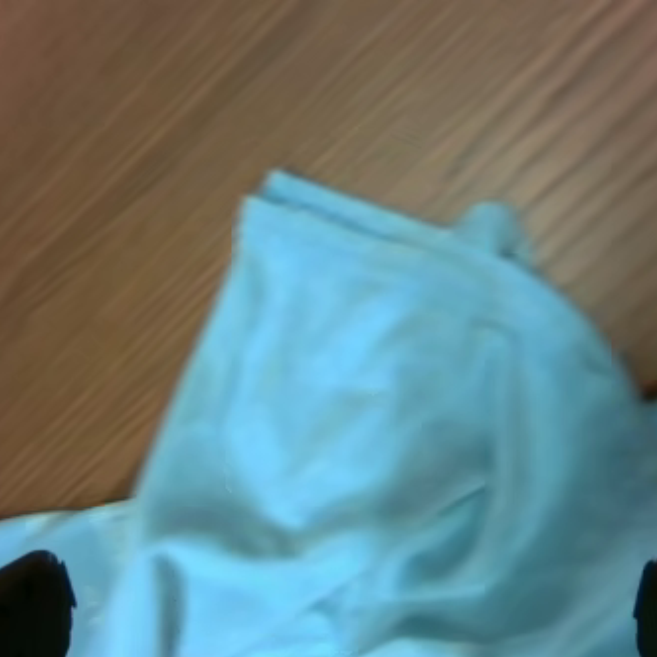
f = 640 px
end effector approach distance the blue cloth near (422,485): 13 centimeters
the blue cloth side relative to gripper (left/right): right
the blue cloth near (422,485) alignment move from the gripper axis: 3 centimeters right; 8 centimeters down
